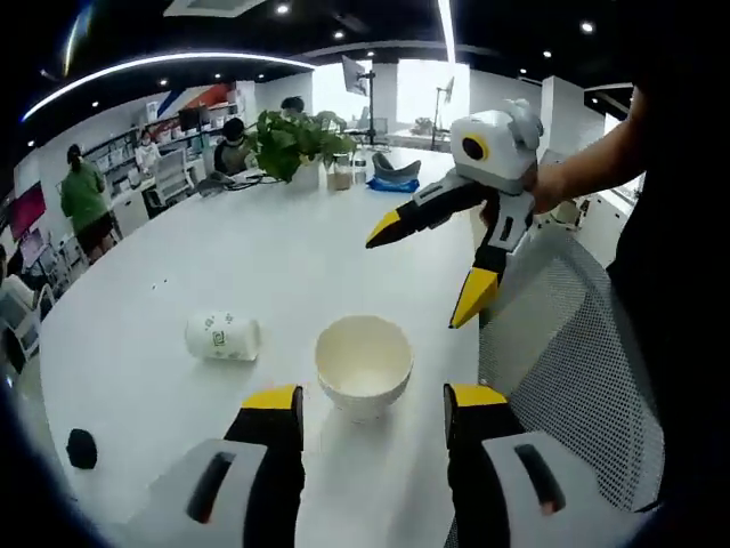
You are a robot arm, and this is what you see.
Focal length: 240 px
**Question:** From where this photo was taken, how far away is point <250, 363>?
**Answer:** 0.27 m.

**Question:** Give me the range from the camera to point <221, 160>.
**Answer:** 1.50 m.

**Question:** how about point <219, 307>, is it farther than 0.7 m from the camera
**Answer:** No.

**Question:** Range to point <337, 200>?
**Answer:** 0.72 m.

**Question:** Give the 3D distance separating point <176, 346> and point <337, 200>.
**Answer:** 0.60 m.

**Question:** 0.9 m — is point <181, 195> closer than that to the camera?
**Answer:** No.

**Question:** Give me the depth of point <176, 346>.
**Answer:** 0.27 m.

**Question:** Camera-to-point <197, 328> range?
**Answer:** 0.23 m.

